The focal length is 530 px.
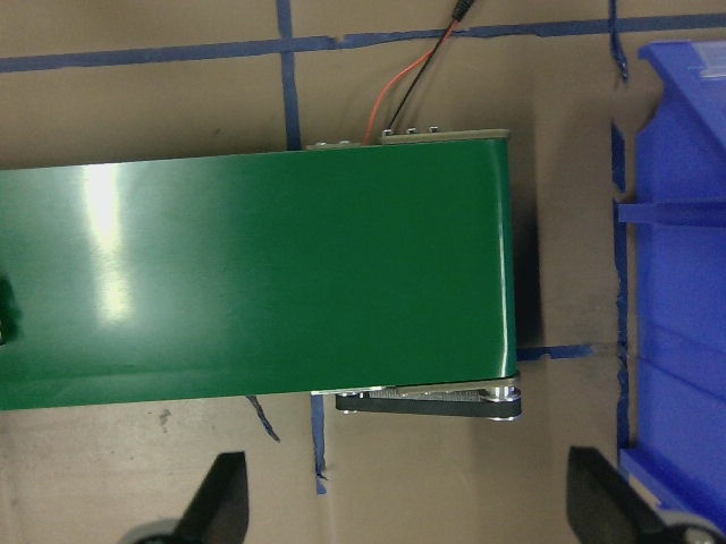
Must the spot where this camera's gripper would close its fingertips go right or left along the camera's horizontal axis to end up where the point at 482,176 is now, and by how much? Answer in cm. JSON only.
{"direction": "right", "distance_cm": 6.0}

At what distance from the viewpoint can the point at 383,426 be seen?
41.3 centimetres

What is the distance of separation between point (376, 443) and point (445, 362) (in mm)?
119

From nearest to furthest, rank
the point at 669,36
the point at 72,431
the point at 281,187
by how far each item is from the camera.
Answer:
the point at 281,187, the point at 669,36, the point at 72,431

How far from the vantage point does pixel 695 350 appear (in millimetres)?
331

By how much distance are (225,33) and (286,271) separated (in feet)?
0.61

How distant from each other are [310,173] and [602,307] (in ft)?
0.81

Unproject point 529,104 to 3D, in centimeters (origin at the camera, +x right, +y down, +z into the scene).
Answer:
(12.0, -12.3, 38.6)

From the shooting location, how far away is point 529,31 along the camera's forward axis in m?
0.38

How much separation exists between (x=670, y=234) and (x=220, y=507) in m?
0.34

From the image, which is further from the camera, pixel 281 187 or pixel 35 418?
pixel 35 418

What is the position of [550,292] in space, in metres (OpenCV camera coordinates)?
(0.141, 0.016, 0.402)

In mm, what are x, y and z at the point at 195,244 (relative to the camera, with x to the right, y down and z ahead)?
(-105, -17, 325)

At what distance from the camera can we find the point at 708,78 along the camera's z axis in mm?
315

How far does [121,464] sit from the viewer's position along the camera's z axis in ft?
1.35

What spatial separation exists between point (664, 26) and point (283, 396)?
39.5 centimetres

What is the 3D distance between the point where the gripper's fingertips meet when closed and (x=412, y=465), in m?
0.28

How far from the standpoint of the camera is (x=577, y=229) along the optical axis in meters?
0.40

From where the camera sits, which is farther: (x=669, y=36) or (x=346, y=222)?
(x=669, y=36)

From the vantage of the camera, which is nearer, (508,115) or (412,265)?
(412,265)

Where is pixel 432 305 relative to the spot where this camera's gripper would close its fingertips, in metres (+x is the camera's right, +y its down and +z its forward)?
(0.031, -0.037, 0.172)

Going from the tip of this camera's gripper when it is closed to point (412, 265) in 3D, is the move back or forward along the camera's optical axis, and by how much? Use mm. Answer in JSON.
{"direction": "forward", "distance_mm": 170}

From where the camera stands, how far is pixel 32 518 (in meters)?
0.42

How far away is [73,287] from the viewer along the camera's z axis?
0.33 metres

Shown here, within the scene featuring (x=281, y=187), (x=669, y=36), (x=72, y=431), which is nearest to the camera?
(x=281, y=187)

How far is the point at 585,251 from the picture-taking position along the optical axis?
399 millimetres

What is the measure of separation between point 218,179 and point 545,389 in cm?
28.8
